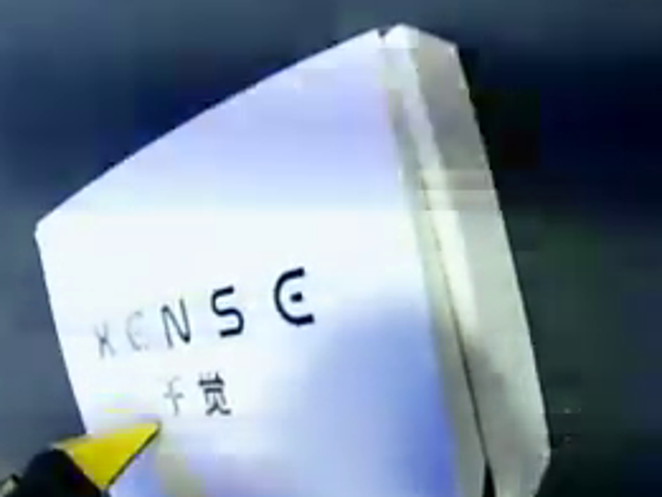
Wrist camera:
Operator: Quick one: the lid located at <259, 330> nearer the lens than the spot at pixel <57, 150>?
Robot: Yes.
Operator: depth from camera for the spot at pixel <239, 128>
[meters]
Robot: 0.150
Operator: Estimate how far from the lens the spot at pixel <571, 353> is. [meters]
Robot: 0.154
Operator: Which of the spot at pixel <343, 90> or the spot at pixel <178, 358> is the shorter distance from the camera?
Robot: spot at pixel <343, 90>
Operator: Along the viewing direction, how far away is the spot at pixel <450, 120> (meters)?
Robot: 0.136
Operator: I'd like the distance from the camera to the spot at pixel <300, 313>. [meters]
Robot: 0.145
Operator: Find the real distance, not the image one, between the lid located at <259, 330> and the spot at pixel <57, 150>. [meters]
Robot: 0.198
